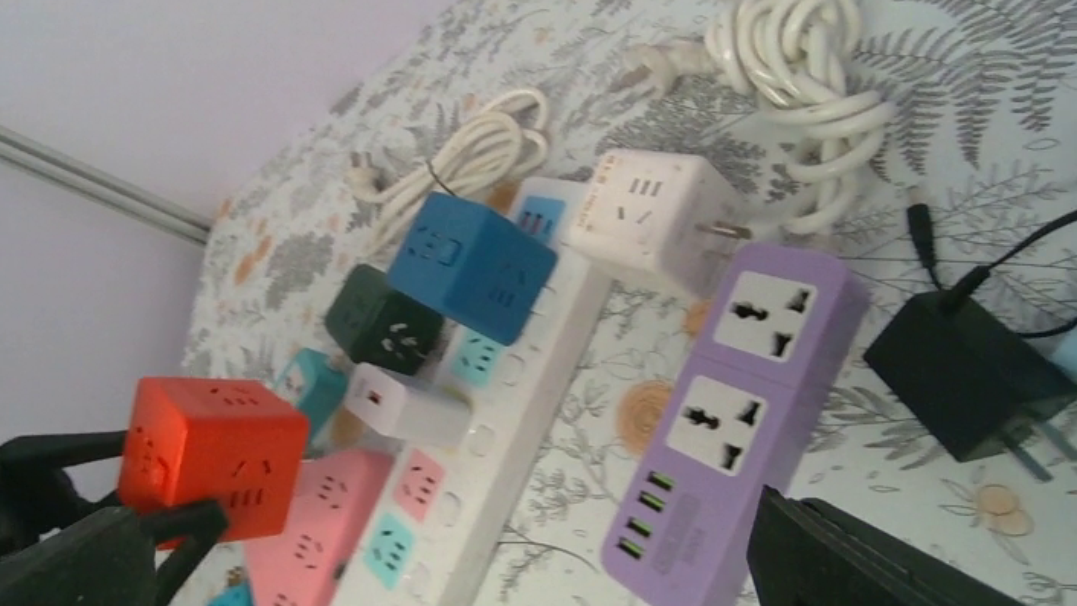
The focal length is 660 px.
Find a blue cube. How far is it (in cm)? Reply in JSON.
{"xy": [473, 266], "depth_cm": 33.2}
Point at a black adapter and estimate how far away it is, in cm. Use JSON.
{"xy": [980, 388], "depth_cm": 20.8}
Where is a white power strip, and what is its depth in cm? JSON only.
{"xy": [450, 495], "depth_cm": 36.3}
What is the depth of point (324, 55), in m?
0.676
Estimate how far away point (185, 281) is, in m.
0.902
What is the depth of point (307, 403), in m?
0.511
